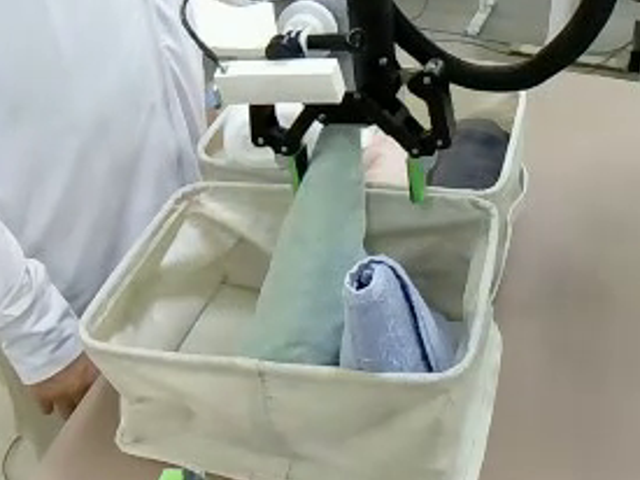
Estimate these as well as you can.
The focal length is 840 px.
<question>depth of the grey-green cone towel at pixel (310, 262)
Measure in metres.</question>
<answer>roughly 0.602 m</answer>
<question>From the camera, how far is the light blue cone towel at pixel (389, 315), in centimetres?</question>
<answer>roughly 49.0 cm</answer>
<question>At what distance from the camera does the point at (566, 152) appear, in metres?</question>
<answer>roughly 0.985 m</answer>
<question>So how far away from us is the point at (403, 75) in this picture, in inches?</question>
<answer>roughly 22.7 in</answer>
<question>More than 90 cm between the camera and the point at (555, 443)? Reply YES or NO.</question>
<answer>NO</answer>
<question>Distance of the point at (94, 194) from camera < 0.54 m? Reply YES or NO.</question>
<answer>NO</answer>
